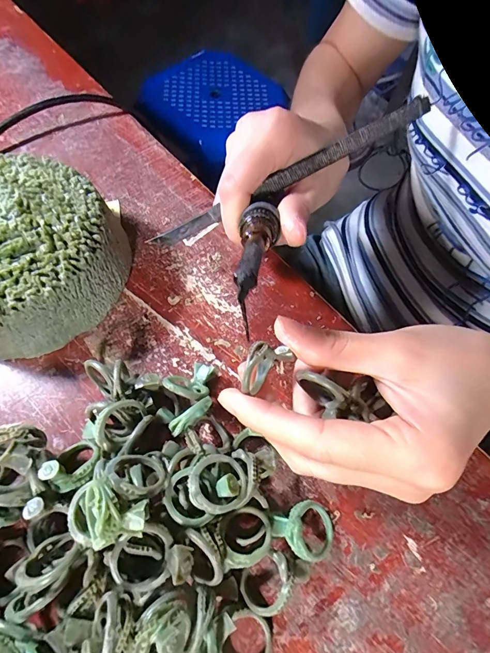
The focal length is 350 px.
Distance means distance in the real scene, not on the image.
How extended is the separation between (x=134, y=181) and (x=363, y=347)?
19.7 centimetres

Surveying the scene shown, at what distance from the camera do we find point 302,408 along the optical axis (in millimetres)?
161

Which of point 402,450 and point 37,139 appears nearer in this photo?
point 402,450

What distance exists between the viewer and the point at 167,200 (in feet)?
0.80

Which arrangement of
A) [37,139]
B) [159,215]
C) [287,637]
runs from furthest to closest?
[37,139]
[159,215]
[287,637]

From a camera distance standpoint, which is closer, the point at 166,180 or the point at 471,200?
the point at 471,200

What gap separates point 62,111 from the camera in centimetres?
26.8

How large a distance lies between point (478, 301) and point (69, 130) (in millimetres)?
346

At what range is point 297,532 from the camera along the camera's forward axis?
14.9 centimetres

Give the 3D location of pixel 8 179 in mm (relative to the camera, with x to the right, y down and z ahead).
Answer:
(-125, -78, 187)

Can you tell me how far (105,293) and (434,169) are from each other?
0.702ft

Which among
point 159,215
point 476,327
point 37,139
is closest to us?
point 159,215

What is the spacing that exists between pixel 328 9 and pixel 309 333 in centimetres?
194.4

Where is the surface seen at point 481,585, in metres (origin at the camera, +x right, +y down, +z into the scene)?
(0.105, 0.115, 0.157)

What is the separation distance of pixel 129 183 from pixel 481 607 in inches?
11.93

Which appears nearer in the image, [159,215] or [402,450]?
[402,450]

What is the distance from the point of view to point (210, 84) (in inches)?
30.69

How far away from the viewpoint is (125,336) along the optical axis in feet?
0.65

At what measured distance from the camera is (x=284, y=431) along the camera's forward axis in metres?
0.13

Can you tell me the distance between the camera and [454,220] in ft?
0.77

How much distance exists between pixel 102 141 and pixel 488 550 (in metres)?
0.34

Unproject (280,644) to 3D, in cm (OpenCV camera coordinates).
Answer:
(1.5, 13.1, 14.5)

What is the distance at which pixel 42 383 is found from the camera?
0.19 m
